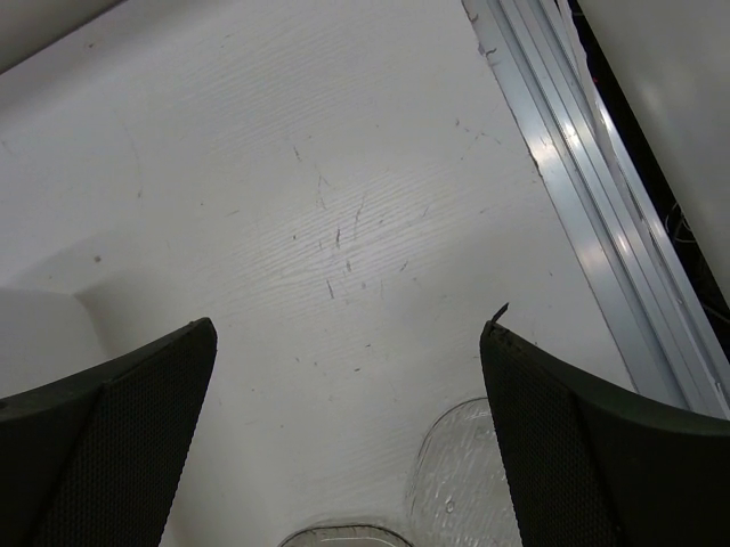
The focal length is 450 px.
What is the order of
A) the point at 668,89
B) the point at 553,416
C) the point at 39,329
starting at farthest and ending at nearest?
the point at 39,329 → the point at 668,89 → the point at 553,416

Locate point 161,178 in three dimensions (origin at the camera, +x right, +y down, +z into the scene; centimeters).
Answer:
(-18.6, -9.3, 40.5)

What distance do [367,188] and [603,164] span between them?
18.6 centimetres

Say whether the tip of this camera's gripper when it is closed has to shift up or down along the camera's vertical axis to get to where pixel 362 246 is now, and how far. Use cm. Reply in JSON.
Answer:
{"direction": "up", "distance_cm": 4.4}

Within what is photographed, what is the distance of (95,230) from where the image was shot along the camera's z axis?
1.367 ft

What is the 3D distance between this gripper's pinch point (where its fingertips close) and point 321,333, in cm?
22.6

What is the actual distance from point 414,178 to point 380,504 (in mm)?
264

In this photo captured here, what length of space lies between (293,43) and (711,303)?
1.301ft

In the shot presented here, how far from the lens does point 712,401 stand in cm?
32.2

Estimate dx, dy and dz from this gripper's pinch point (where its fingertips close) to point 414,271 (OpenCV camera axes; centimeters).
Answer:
(4.6, -2.3, 20.8)

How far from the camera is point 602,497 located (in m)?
0.073

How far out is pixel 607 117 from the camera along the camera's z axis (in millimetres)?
351

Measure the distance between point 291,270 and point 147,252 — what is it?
14.0cm

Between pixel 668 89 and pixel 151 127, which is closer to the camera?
pixel 668 89

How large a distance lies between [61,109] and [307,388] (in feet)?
1.178

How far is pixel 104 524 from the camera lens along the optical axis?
8.7cm

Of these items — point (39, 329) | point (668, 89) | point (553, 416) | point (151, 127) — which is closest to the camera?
point (553, 416)

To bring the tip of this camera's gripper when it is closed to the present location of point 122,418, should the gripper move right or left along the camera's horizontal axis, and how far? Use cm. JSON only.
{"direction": "left", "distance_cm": 4.5}

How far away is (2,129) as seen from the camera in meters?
0.440

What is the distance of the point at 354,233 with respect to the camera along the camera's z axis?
368 millimetres

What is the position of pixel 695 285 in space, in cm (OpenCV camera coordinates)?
(25.2, 0.4, 33.8)

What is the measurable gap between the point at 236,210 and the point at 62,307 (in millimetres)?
170

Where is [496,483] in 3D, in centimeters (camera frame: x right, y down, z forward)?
(10.1, 15.7, 34.1)

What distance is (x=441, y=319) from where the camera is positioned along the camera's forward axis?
0.353 metres

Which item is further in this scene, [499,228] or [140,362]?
[499,228]

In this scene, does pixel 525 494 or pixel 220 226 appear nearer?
pixel 525 494

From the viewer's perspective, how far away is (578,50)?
35.9 cm
